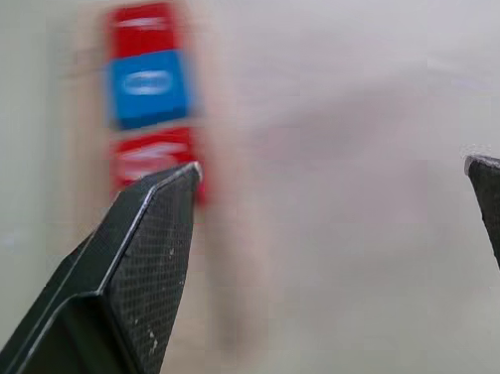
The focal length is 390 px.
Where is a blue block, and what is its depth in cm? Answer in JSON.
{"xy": [148, 89], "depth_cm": 16.4}
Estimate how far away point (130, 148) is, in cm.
15.2
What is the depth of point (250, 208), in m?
0.15
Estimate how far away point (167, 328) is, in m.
0.07
